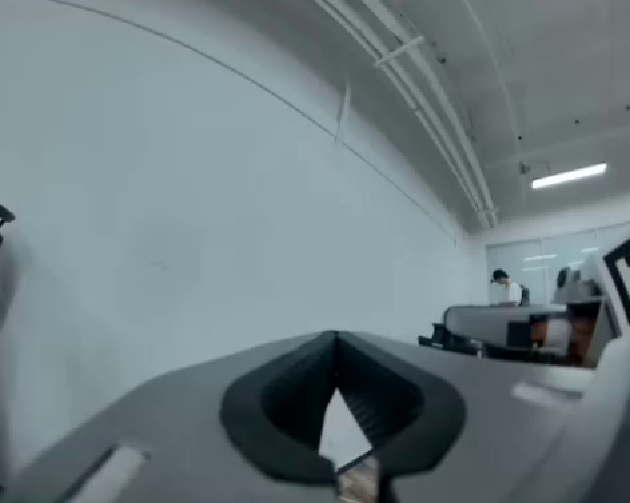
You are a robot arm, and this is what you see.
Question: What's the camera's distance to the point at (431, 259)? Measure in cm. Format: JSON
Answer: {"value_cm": 213}

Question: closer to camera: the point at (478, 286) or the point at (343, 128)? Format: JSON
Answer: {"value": "point at (343, 128)"}

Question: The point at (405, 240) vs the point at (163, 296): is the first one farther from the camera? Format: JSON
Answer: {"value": true}

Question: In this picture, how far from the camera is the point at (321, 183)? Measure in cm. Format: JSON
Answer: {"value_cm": 113}

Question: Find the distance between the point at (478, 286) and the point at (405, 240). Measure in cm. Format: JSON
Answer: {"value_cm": 297}

